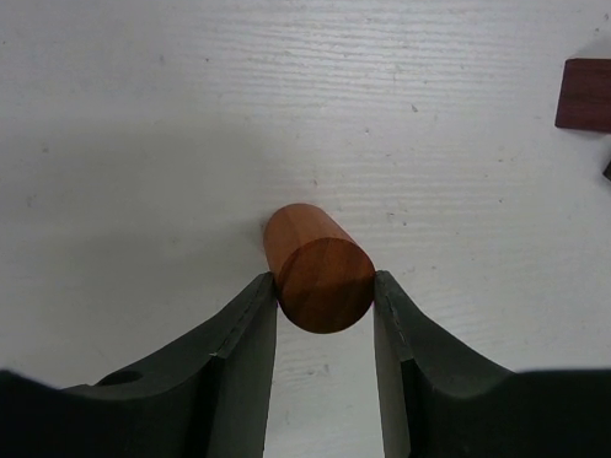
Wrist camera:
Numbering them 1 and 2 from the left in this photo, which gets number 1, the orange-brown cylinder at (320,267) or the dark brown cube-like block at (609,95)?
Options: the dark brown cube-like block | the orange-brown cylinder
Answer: the orange-brown cylinder
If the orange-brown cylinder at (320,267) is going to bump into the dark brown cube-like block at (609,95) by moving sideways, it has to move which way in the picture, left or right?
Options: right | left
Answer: right
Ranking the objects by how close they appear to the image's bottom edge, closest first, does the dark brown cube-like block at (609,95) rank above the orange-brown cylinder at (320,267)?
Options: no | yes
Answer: no
